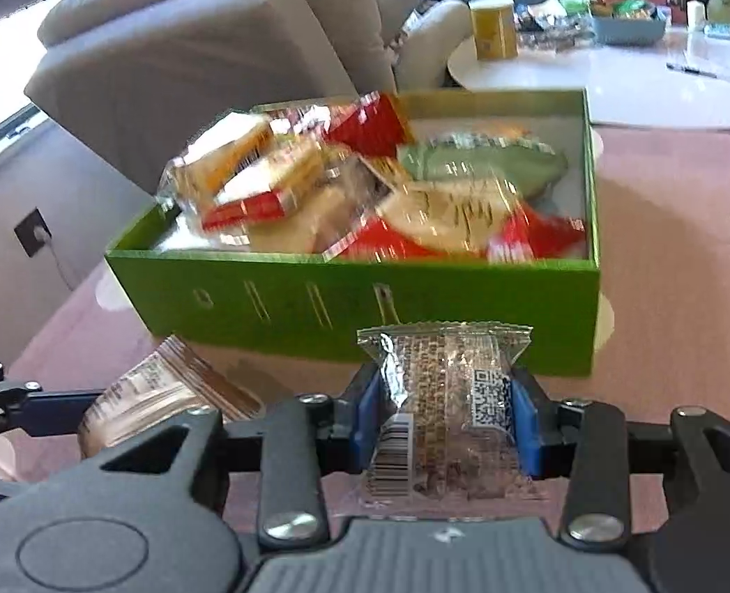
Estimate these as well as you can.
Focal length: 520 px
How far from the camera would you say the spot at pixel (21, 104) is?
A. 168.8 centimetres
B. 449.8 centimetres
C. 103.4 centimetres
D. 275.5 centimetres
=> C
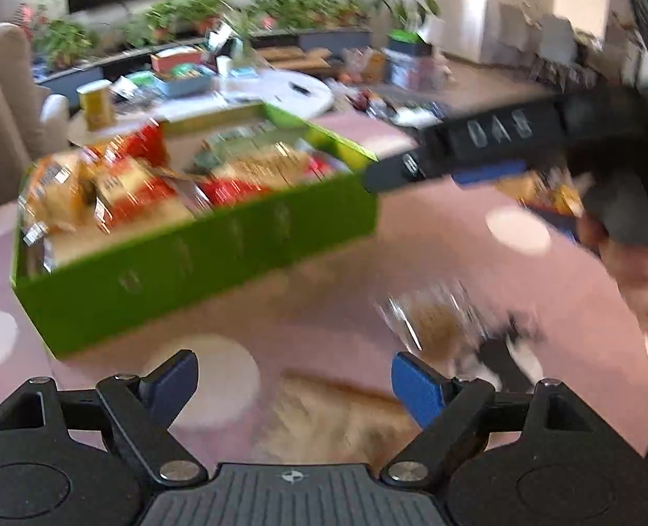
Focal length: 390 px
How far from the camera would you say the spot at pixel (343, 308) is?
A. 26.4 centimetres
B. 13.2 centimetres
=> A
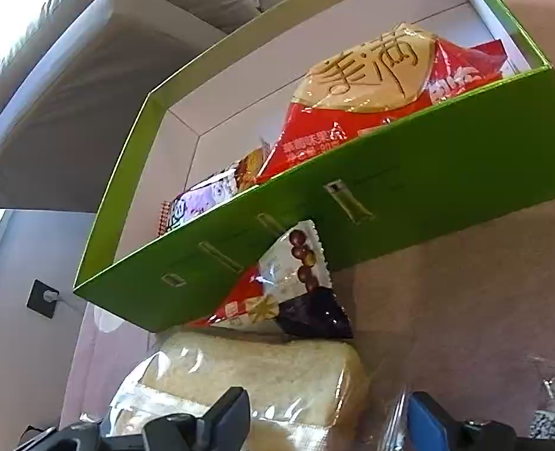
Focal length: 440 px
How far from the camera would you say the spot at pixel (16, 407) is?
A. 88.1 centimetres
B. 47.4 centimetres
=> A
